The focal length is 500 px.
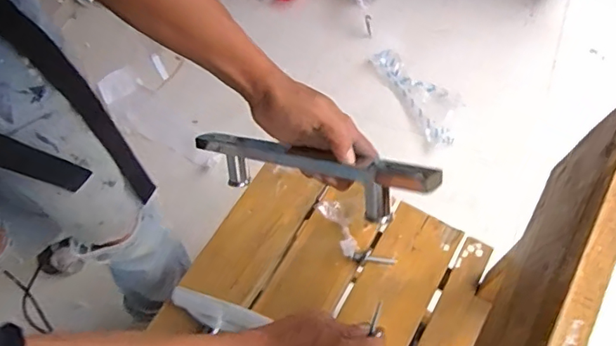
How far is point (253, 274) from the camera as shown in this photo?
67.5 centimetres

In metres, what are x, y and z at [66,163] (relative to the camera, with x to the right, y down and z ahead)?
(-0.275, -0.011, 0.577)

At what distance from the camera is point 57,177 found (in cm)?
57.5

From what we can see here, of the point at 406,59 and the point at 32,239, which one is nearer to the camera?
the point at 32,239

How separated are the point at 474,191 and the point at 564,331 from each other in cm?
94.9

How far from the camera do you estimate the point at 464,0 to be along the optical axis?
4.718 ft

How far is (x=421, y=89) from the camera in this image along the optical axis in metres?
1.289

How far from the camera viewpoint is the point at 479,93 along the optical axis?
1.246 m

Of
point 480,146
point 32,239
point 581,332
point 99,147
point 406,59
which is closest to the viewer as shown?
point 581,332

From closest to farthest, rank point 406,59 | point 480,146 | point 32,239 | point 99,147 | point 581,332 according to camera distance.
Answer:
point 581,332 → point 99,147 → point 32,239 → point 480,146 → point 406,59

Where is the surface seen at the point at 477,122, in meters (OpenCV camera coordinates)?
(0.414, -0.123, 1.212)

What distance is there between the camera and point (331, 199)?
70.8cm

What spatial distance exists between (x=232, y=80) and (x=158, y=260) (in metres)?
0.419

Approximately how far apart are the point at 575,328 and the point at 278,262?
1.490 feet

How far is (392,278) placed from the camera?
0.675 meters

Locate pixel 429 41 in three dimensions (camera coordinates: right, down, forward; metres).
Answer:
(0.335, -0.363, 1.372)

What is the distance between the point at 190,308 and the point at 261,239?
135 mm

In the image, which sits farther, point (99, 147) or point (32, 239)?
point (32, 239)

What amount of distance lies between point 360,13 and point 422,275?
3.070ft

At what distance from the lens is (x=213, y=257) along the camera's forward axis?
0.695 metres

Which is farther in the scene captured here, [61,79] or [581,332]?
[61,79]

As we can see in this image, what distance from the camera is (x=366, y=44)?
4.535 feet
